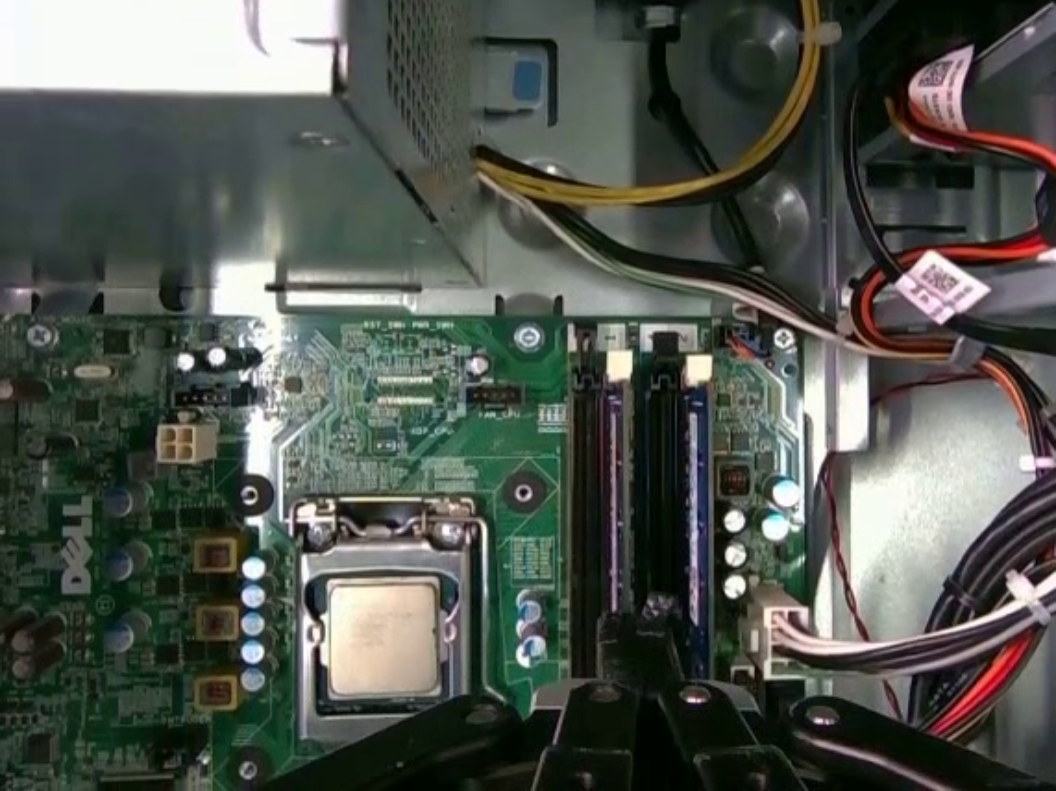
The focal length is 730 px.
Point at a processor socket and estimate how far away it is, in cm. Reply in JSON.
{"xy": [381, 634], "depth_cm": 19.8}
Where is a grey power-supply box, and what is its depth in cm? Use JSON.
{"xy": [184, 143], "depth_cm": 7.9}
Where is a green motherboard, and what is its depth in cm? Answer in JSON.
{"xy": [409, 405], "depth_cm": 20.6}
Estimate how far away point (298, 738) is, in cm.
20.0
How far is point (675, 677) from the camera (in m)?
0.130
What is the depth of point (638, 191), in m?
0.184
